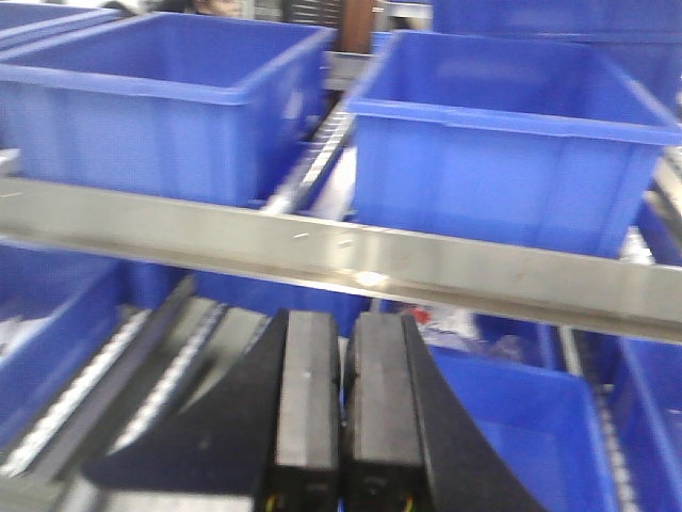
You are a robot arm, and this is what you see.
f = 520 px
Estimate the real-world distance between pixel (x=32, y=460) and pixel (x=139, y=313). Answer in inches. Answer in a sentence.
A straight line from pixel (x=32, y=460) to pixel (x=139, y=313) would be 13.4 in long.
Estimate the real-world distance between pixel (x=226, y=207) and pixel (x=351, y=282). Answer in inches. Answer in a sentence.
A straight line from pixel (x=226, y=207) to pixel (x=351, y=282) would be 7.3 in long.
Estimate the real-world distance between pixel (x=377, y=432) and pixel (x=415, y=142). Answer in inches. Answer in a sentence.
A straight line from pixel (x=377, y=432) to pixel (x=415, y=142) would be 21.2 in long.
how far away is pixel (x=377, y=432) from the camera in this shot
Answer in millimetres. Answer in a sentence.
From where the picture was taken, pixel (x=377, y=432) is about 83 mm away.
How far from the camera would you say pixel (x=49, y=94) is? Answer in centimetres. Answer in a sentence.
The distance from the camera to pixel (x=49, y=94) is 62.6 cm.
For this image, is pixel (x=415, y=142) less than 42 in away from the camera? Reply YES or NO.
YES
